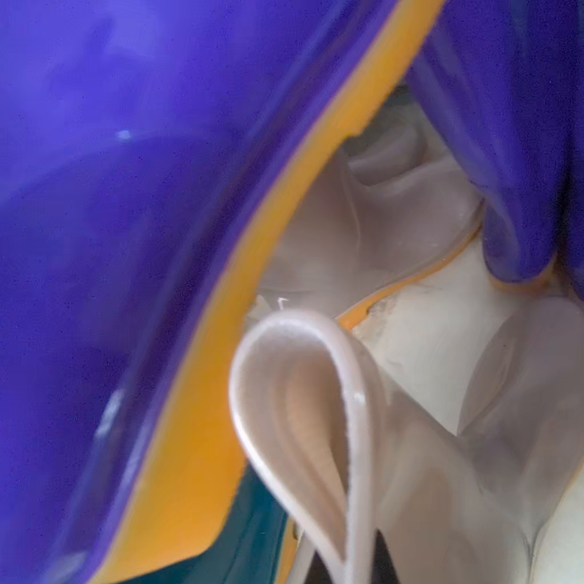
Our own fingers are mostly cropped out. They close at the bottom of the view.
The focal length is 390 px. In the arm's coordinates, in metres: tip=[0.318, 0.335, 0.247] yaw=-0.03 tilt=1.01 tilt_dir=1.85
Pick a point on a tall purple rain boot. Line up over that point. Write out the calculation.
Tall purple rain boot: at (491, 75)
Going straight down, the gripper lands at: (488, 554)
Gap right in the image ≈ 0.056 m
Gap up in the image ≈ 0.161 m
Image right, in the arm's axes = (cos(yaw), sin(yaw)) = (cos(-0.03), sin(-0.03)) = (1.000, -0.030)
Image up, in the arm's axes = (-sin(yaw), cos(yaw)) = (0.030, 1.000)
Move = gap right * image right + gap up * image up = 0.056 * (1.000, -0.030) + 0.161 * (0.030, 1.000) = (0.061, 0.159) m
Target = tip + move = (0.318, 0.335) + (0.061, 0.159) = (0.379, 0.494) m
Distance to move = sqrt(0.061^2 + 0.159^2) = 0.170 m
Lined up to begin with (within 0.02 m)? 0.170 >= 0.02, so no
